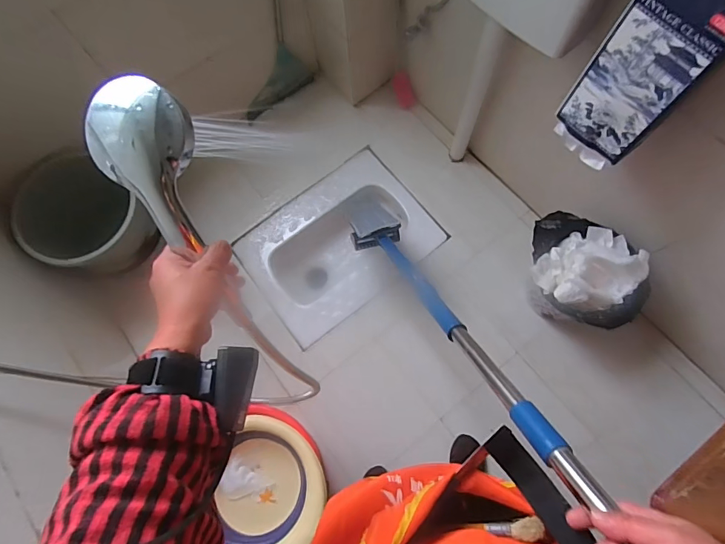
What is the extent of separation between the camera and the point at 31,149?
99.4cm

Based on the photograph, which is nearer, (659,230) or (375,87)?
(659,230)

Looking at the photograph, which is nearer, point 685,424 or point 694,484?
point 694,484

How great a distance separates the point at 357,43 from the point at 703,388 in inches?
53.32

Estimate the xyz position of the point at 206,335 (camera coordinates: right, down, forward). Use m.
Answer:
(-0.144, 0.059, 0.390)

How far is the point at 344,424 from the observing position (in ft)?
3.884

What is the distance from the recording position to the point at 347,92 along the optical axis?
55.67 inches

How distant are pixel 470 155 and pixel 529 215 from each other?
26.9 centimetres

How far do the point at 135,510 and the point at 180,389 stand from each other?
0.090 metres

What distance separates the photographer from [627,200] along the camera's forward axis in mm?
998

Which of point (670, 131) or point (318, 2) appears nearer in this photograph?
point (670, 131)

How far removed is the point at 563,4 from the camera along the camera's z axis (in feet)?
2.416

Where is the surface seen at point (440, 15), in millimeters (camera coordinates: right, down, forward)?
(190, -628, 1034)

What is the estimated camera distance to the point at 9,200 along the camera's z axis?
40.79 inches

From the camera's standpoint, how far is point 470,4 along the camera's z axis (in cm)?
89.3

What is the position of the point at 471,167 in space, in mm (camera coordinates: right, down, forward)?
(348, -334, 1348)

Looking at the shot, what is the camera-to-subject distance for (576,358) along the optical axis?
120.1cm

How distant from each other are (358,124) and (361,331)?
685 mm

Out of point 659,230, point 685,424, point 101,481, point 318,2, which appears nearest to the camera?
point 101,481

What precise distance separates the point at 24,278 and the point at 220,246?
84.4 centimetres

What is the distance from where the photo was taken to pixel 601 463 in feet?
3.716

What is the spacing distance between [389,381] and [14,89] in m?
1.123

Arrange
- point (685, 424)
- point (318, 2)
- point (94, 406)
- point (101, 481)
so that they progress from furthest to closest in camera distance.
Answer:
point (318, 2)
point (685, 424)
point (94, 406)
point (101, 481)
